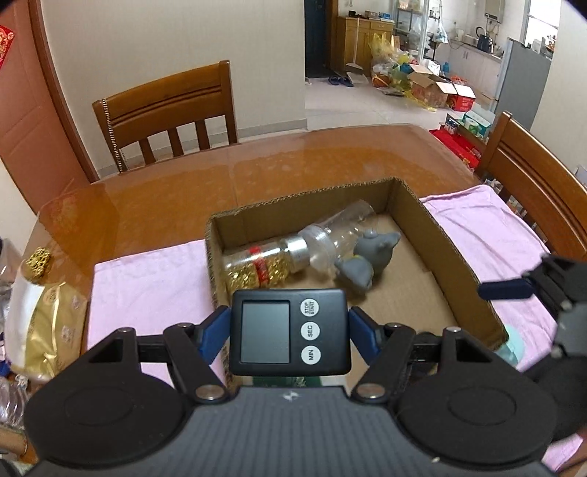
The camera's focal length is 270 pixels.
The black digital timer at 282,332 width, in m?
0.057 m

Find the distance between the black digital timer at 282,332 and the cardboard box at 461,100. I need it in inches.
141.5 in

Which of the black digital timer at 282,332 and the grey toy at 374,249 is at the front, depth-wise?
the black digital timer

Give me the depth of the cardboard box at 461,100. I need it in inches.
96.8 in

